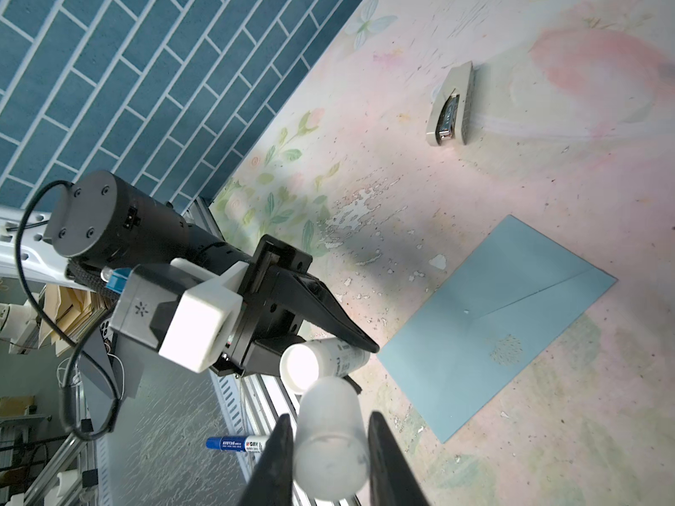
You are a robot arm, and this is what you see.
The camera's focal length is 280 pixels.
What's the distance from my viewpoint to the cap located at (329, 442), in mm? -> Around 80 mm.
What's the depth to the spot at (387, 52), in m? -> That's 0.525 m.
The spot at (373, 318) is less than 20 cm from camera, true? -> no
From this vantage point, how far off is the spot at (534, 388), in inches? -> I'd estimate 10.9 in.
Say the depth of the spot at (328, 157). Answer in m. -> That's 0.516 m.
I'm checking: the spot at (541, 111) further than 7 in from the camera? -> yes
